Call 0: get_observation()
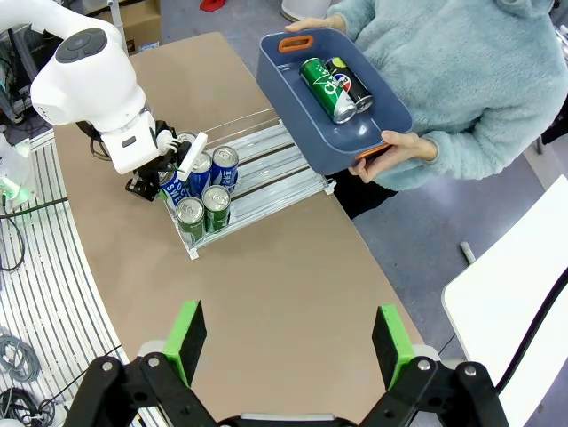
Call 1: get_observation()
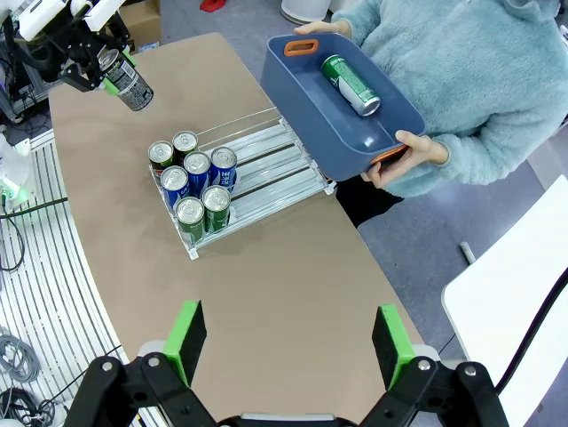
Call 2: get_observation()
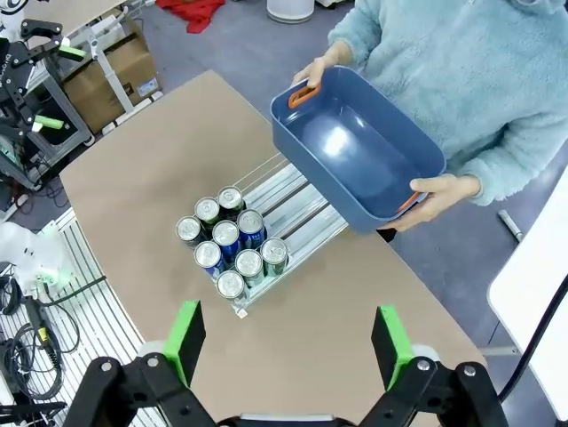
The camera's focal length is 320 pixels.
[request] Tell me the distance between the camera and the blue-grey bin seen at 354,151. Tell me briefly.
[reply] Around 59.2 cm.
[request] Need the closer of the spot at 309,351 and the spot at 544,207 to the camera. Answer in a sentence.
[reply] The spot at 309,351 is closer to the camera.
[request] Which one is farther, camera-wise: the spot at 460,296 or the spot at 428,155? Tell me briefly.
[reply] The spot at 460,296.
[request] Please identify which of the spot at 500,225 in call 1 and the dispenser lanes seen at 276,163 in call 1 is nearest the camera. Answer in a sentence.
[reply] The nearer one is the dispenser lanes seen at 276,163 in call 1.
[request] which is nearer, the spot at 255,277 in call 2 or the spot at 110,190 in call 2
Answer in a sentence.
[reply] The spot at 255,277 in call 2 is nearer.
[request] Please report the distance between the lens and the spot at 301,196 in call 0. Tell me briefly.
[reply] Maybe 75.9 cm.
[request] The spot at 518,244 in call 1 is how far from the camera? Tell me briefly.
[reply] About 87.5 cm.
